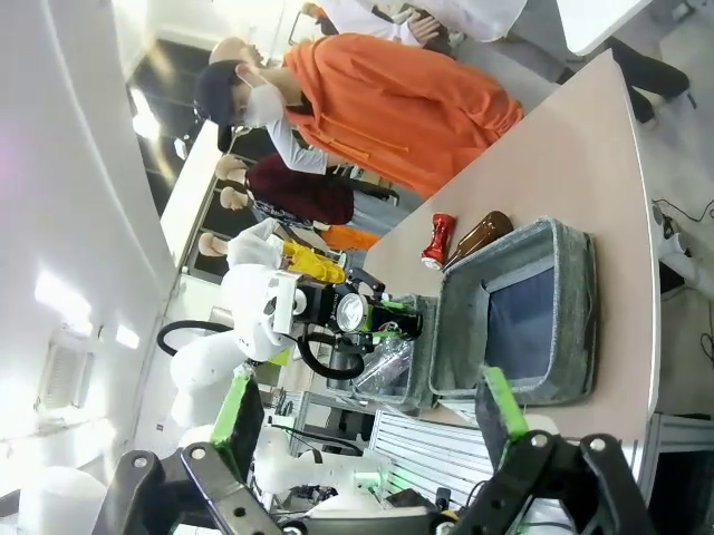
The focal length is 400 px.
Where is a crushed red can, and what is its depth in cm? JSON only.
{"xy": [442, 223], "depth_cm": 90.8}
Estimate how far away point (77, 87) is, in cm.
189.3
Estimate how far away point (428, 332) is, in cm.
76.7
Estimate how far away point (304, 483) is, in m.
1.120
